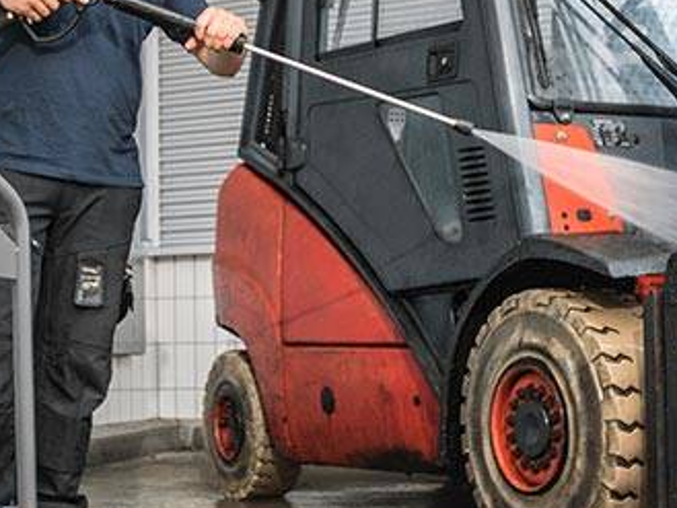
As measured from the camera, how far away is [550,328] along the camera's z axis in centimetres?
380

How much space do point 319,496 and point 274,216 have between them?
128 centimetres

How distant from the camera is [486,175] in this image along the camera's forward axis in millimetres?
4170

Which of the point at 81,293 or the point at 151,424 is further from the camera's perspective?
the point at 151,424

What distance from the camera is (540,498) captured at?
387 centimetres

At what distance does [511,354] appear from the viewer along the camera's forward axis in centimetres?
392

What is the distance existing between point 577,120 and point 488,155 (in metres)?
0.23

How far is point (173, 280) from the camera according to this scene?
8258 millimetres

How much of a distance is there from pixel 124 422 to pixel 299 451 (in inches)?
122

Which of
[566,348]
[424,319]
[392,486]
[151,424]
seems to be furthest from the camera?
[151,424]

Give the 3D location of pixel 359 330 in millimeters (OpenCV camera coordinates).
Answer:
(57, 213, 4654)

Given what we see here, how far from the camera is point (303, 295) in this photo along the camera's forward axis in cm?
489

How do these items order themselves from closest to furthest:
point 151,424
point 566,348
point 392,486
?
point 566,348 < point 392,486 < point 151,424

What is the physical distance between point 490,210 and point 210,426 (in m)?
1.95

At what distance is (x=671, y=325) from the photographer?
11.5 feet

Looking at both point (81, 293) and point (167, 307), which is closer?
point (81, 293)

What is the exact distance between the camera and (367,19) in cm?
466

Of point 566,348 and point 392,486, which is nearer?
point 566,348

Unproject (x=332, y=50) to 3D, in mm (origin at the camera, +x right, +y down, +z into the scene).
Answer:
(-19, -589, 4792)

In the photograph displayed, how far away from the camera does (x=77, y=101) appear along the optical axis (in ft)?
12.6

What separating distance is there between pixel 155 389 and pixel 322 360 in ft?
11.5

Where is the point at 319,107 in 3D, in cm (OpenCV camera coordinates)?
(-6, -43, 486)

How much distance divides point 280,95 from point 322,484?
1887 millimetres
